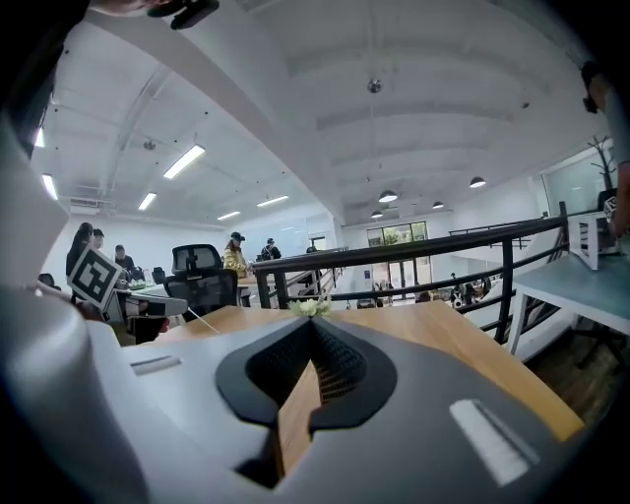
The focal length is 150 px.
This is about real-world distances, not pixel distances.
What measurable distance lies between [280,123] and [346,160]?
3535 mm

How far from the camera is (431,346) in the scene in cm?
28.8

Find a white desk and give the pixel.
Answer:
(580, 286)

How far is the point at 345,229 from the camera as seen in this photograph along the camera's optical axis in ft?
23.03

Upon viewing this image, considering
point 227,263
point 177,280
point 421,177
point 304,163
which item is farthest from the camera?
point 421,177

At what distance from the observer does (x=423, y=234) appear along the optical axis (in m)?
6.16

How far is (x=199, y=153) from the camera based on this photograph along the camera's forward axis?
1792 millimetres

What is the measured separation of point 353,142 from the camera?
11.010 feet

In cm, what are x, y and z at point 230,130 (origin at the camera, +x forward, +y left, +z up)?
(239.4, 174.5, 242.8)

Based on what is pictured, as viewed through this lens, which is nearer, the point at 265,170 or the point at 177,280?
the point at 177,280

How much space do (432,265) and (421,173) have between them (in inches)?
185.21

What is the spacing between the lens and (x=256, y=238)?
5975 mm

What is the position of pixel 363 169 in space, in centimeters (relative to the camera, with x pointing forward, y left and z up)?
(463.8, -169.9, 263.3)

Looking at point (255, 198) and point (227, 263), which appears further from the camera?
point (255, 198)

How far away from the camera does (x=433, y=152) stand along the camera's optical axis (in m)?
3.51

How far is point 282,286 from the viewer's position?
0.86 m

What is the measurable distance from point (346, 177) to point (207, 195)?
527.0cm

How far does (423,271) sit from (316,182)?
782.0 cm
